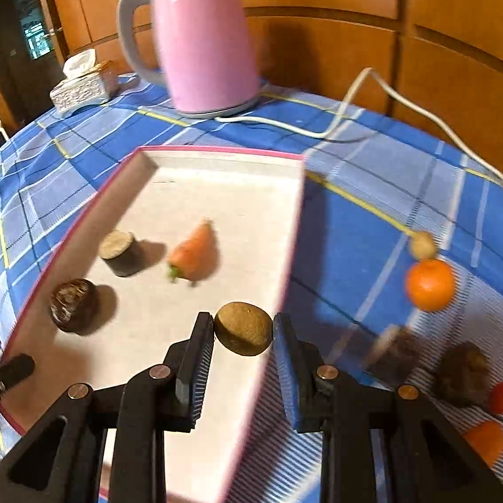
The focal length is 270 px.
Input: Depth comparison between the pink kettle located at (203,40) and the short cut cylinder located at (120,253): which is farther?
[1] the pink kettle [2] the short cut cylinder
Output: 1
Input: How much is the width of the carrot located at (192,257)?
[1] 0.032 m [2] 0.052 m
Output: 1
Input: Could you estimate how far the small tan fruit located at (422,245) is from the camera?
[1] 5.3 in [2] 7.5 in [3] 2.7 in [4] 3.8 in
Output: 2
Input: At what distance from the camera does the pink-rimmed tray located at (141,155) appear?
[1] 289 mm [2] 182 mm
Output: 1
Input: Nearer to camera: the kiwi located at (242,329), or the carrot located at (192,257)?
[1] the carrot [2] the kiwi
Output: 2
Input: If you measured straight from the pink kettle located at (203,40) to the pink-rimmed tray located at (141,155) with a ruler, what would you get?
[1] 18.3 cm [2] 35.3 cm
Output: 1
